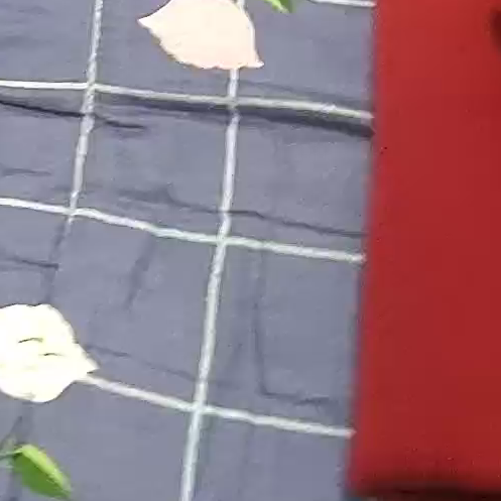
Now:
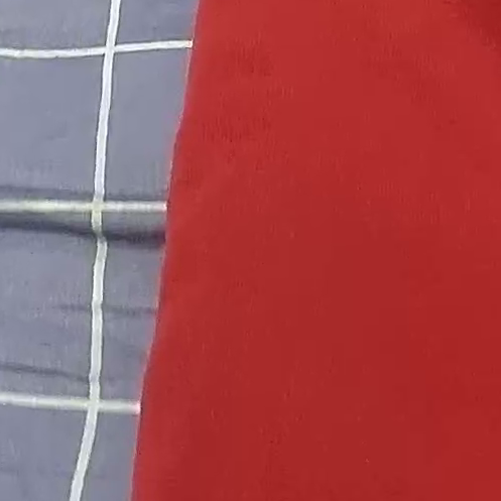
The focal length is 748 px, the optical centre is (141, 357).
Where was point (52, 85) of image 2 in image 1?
[350, 24]
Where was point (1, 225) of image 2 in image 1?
[316, 122]
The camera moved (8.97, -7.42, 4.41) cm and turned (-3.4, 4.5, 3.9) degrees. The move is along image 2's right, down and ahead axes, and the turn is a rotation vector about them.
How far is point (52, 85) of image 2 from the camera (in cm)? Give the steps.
Same point in image 1: (350, 24)
Lens distortion: too large to triangulate
Depth ≈ 25.2 cm
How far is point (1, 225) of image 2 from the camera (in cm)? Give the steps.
Same point in image 1: (316, 122)
Lens distortion: too large to triangulate
Depth ≈ 24.8 cm
